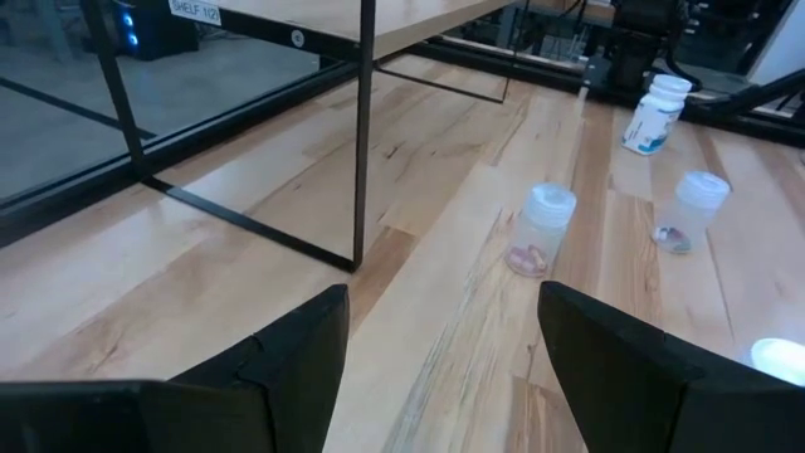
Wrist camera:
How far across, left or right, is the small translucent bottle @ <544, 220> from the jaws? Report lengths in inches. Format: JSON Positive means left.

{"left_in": -3.1}

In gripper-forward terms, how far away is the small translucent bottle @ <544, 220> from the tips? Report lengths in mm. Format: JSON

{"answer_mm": 158}

